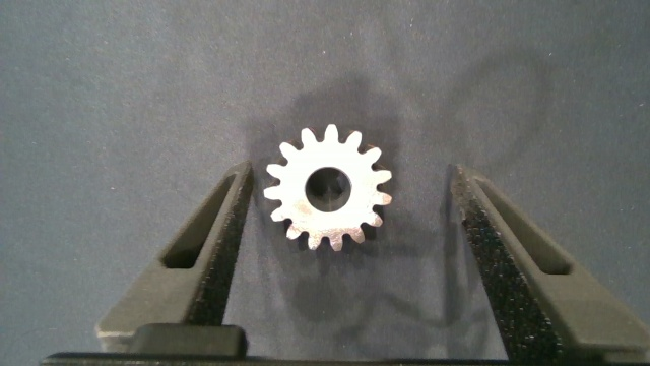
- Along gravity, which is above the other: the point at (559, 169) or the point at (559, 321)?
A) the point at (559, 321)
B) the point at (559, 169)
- A)
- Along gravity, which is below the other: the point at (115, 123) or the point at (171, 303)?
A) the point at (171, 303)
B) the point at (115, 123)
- B)
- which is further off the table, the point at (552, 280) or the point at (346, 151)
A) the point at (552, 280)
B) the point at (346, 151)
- A)
